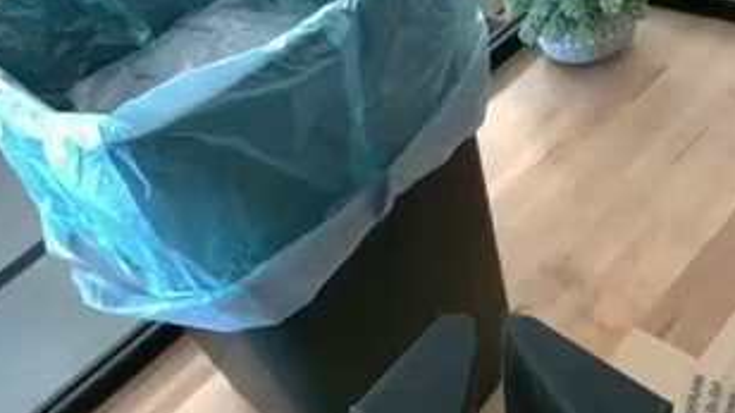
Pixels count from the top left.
### Which of the surface at (x=153, y=311) and the surface at (x=27, y=392) is at the front, depth-wise?
The surface at (x=153, y=311).

### Which of the surface at (x=120, y=230) and the surface at (x=659, y=261) is at the front, depth-wise?
The surface at (x=120, y=230).

### Which of the surface at (x=27, y=130) and the surface at (x=669, y=301) is at the front, depth-wise?
The surface at (x=27, y=130).

### Tell me the distance from the viewpoint to the surface at (x=428, y=99). Report lengths in meters.
0.317 meters.

### Let me check the distance from the surface at (x=428, y=99) to the surface at (x=669, y=301). Report lengths in meters.
0.261 meters.

